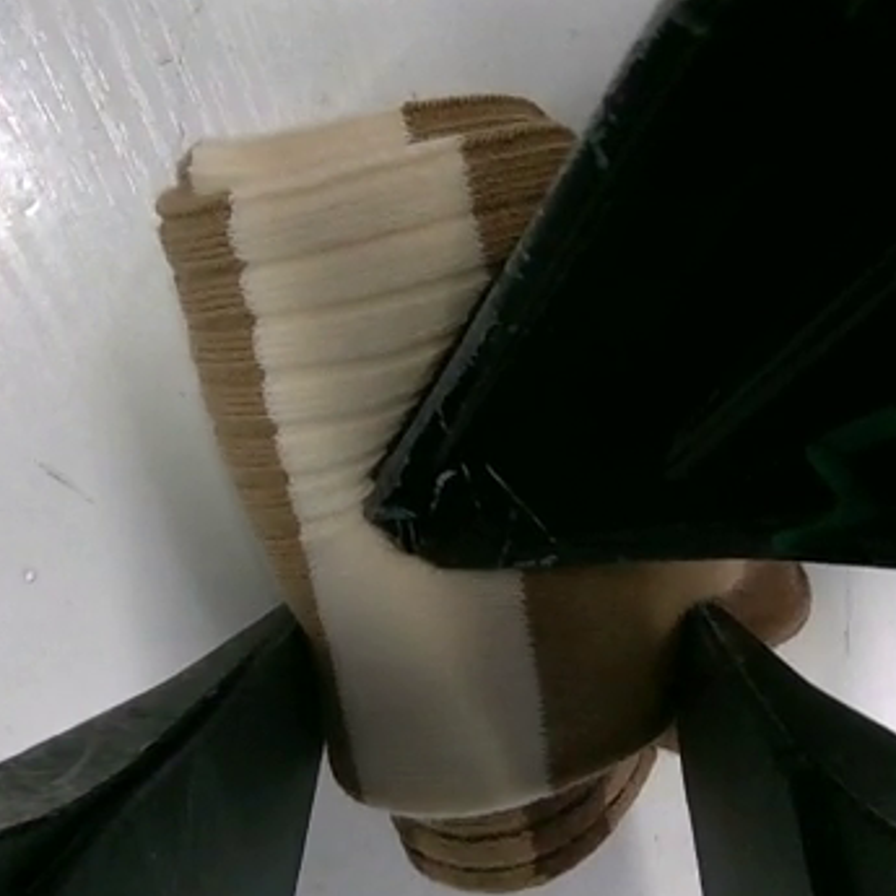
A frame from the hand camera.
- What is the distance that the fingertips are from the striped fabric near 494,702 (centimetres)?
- about 2.8 centimeters
